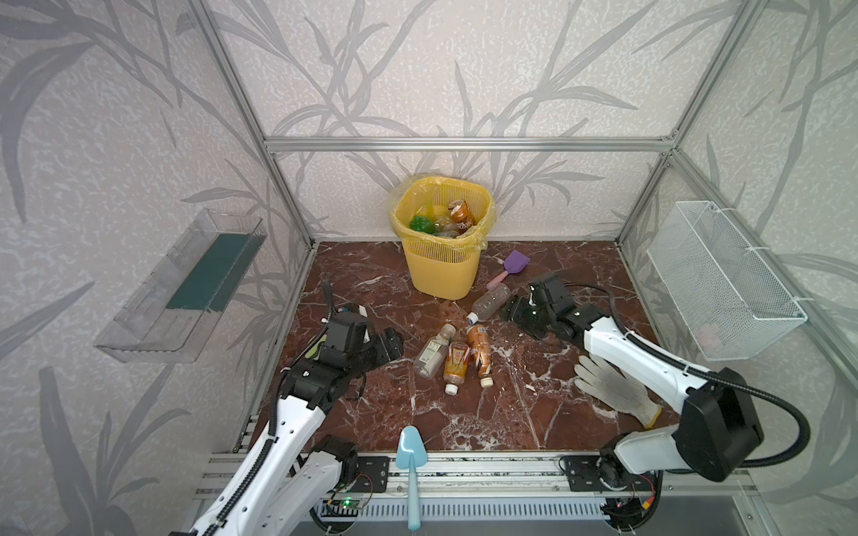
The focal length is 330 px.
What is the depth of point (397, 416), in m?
0.837
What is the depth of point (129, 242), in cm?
58.1
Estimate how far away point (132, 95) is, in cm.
59.1
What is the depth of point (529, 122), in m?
0.950
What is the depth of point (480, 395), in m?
0.871
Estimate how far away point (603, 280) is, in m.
1.125
